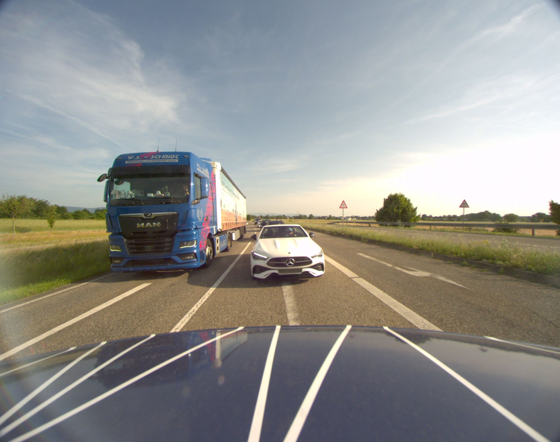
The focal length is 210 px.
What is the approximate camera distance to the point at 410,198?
33.0m

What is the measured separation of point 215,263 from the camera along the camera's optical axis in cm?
839

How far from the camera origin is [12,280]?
20.2 feet

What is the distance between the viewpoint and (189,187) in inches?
271

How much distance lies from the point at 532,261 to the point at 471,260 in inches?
52.1

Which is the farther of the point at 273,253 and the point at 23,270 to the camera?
the point at 23,270

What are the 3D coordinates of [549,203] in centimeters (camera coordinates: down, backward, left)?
(-152, -1860, -2371)

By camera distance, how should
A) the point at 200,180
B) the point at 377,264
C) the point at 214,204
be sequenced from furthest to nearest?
1. the point at 214,204
2. the point at 377,264
3. the point at 200,180

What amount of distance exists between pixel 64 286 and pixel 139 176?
3.64 metres

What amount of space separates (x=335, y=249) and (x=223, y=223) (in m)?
5.76

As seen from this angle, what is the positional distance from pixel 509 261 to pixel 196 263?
333 inches

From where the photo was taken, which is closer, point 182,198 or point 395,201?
point 182,198

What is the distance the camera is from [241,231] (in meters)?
16.9

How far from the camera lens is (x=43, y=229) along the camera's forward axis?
35432 millimetres

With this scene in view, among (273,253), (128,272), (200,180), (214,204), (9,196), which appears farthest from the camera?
(9,196)

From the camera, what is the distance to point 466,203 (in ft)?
60.7

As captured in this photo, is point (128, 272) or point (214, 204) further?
point (214, 204)

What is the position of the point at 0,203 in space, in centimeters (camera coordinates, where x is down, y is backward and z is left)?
(-159, -1923, 2609)

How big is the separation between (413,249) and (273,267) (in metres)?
7.23

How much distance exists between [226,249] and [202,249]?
361 cm

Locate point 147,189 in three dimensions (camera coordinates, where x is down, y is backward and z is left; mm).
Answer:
(-1027, -6882, 4416)

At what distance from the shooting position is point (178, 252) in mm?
5618

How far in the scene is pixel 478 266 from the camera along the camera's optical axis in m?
6.05
